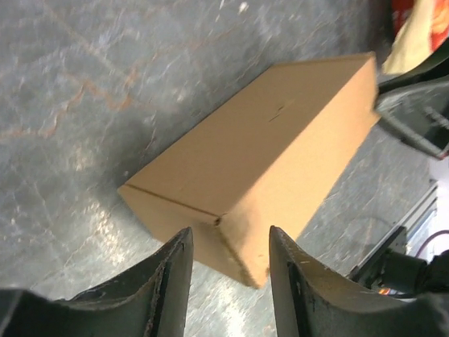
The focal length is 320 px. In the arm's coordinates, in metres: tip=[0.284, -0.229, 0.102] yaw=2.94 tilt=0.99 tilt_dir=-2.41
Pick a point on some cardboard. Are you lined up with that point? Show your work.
Cardboard: pixel (258, 165)
Going straight down, the gripper lands at: (229, 235)
Gap right in the picture: about 0.026 m
Gap up in the picture: about 0.032 m
Picture right, in the arm's axes = (cos(yaw), sin(yaw)) = (cos(2.94), sin(2.94)) = (-0.980, 0.200)
Picture up, in the arm's axes = (-sin(yaw), cos(yaw)) = (-0.200, -0.980)
Move = gap right * picture right + gap up * picture up = 0.026 * (-0.980, 0.200) + 0.032 * (-0.200, -0.980) = (-0.032, -0.026) m
Target = tip + move = (0.284, -0.229) + (-0.032, -0.026) = (0.252, -0.255) m
Length of the move = sqrt((-0.032)^2 + (-0.026)^2) = 0.041 m
Lined up (within 0.02 m)? 0.041 >= 0.02, so no
